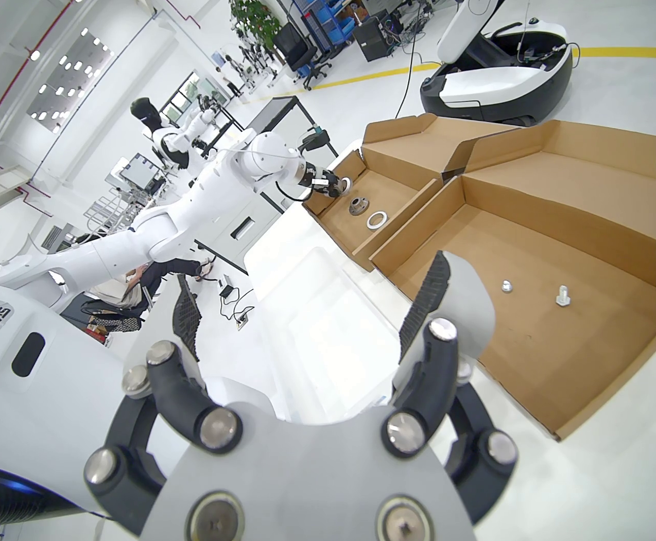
**Question:** From the camera, how far is the surface at (339, 32) in m? Digits only.
**Answer:** 3.94

**Question:** Tell me how far into the scene the office chair at pixel (297, 48) sits, measured from the camera. (in m) Digits only.
**Answer:** 3.56

**Question:** Looking at this photo, what's the depth of the surface at (50, 318) in m? Digits only.
**Answer:** 0.32

**Question:** Which one is closer to the lens, the surface at (449, 35) or the surface at (286, 34), in this image?
**Answer:** surface at (449, 35)

**Question:** Depth of the surface at (156, 98) from the viewer in m? Digits only.
**Answer:** 4.64

**Question:** the depth at the surface at (92, 82) in m? Digits only.
**Answer:** 4.21

